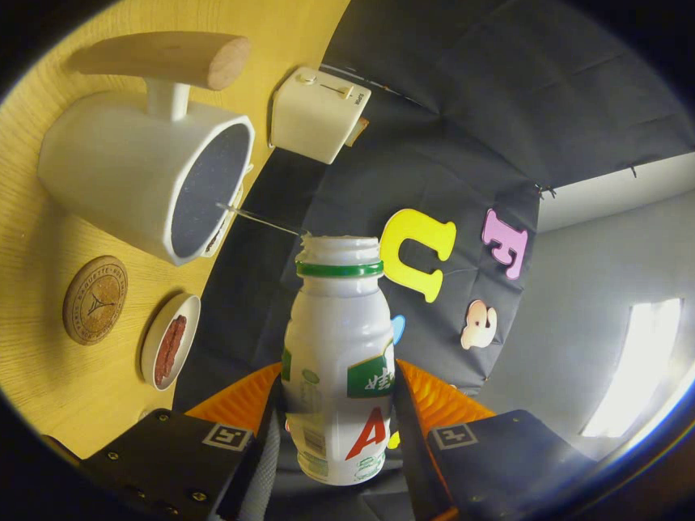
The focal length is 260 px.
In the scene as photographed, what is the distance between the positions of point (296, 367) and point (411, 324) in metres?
0.937

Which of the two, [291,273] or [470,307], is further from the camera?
[470,307]

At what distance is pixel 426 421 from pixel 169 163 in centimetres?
13.9

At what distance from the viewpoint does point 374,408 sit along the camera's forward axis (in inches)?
4.04

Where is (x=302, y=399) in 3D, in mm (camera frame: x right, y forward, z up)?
(-20, 104, -72)

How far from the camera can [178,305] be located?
343 mm

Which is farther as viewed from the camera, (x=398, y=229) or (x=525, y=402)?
(x=525, y=402)

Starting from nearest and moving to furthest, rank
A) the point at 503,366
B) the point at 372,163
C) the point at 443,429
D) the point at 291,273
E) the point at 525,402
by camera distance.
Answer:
the point at 443,429 → the point at 291,273 → the point at 372,163 → the point at 525,402 → the point at 503,366

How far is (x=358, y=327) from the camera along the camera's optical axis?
0.338 feet

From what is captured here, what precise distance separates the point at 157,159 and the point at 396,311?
0.957 metres

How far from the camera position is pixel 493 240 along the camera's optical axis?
1.234m

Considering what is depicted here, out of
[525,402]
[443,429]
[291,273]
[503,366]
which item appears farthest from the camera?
[503,366]

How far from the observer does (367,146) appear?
1.012 meters

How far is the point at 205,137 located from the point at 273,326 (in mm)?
794

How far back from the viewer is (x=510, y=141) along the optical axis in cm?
114.3

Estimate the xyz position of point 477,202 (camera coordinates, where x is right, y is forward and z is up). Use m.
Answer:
(0.672, 1.225, 0.341)

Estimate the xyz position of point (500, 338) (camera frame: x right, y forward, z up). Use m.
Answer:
(0.804, 1.175, -0.471)

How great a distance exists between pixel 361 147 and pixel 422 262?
0.596 m

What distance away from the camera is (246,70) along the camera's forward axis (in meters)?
0.242

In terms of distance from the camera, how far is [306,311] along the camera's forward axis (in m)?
0.107

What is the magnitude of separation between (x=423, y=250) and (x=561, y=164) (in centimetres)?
122.6

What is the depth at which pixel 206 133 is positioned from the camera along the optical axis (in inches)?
2.97

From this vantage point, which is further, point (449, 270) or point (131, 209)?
point (449, 270)
